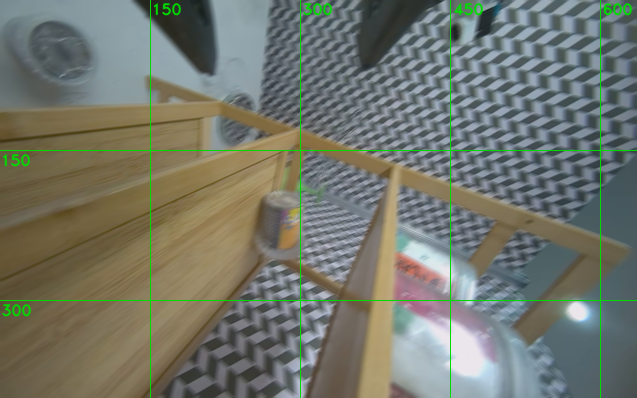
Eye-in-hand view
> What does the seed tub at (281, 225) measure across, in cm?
5.3
